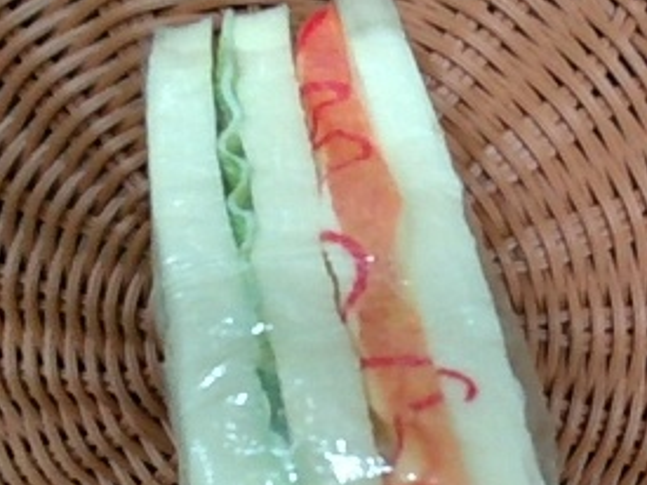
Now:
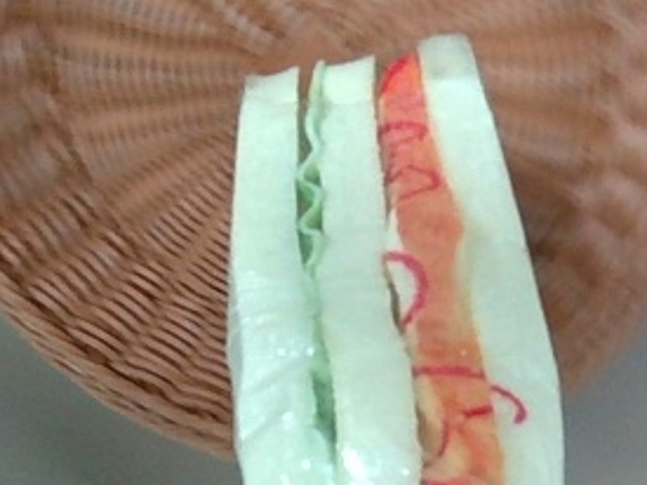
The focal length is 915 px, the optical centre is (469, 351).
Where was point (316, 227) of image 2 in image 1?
moved
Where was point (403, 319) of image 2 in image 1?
moved
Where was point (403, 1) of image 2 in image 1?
hidden
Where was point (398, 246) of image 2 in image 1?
moved
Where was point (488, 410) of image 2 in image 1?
moved
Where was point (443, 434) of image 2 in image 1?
moved
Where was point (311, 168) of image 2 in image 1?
moved
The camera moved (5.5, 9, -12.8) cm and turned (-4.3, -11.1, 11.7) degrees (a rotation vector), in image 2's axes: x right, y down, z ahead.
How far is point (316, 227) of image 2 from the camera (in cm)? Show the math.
Match in image 1: it moved, so can't triangulate
Depth ≈ 16.8 cm
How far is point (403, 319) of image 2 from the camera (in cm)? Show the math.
Match in image 1: it moved, so can't triangulate
Depth ≈ 15.2 cm
